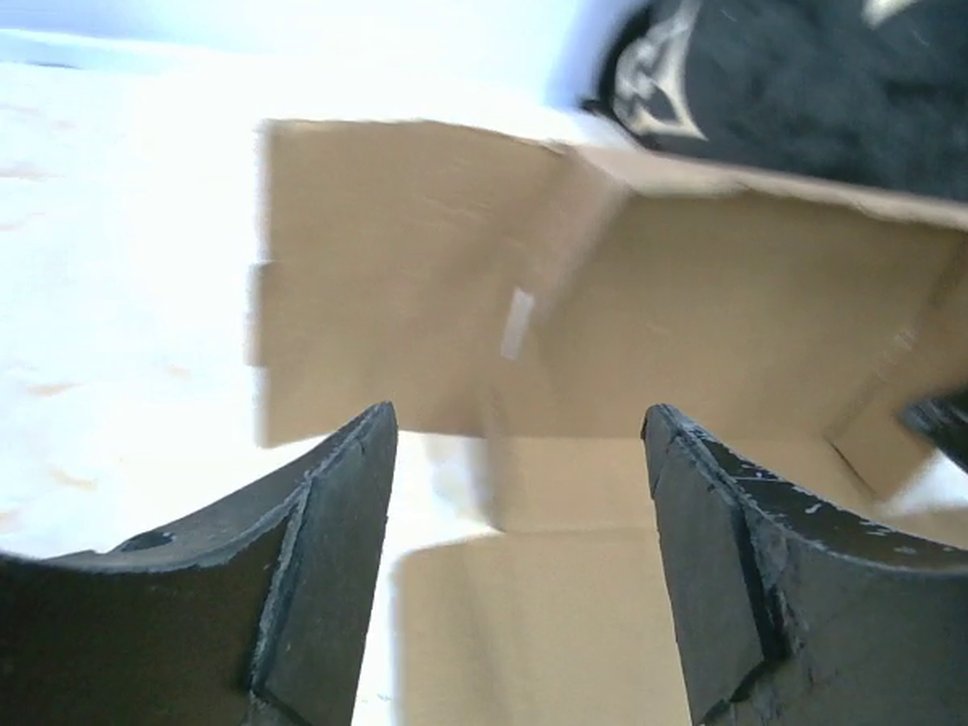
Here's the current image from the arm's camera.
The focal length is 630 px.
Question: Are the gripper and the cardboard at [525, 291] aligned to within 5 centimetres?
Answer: no

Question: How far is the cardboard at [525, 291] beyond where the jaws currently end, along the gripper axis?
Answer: 138 millimetres forward.

